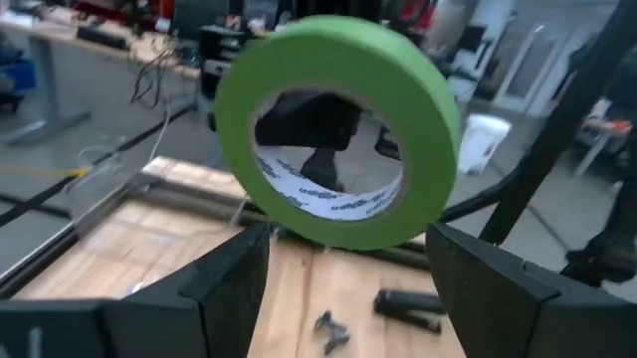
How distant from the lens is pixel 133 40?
1996 mm

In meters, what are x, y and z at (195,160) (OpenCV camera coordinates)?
(-0.980, -0.167, 2.510)

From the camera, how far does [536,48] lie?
4351 millimetres

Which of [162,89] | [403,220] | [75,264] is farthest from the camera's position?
[162,89]

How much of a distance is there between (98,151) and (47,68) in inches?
25.65

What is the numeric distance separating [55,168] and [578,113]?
259.2cm

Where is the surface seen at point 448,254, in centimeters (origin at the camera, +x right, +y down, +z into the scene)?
(3.6, 2.0, 9.0)

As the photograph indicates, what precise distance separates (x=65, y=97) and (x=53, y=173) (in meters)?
1.306

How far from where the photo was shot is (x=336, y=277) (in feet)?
1.971

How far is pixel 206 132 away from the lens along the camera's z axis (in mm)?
2964

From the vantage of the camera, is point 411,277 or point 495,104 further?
point 495,104

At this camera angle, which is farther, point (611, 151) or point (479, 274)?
point (611, 151)

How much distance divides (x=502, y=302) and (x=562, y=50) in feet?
18.630

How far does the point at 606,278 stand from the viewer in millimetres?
643

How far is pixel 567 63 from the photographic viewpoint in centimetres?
440.0

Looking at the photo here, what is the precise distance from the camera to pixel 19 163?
198.7cm

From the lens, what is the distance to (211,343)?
0.208ft
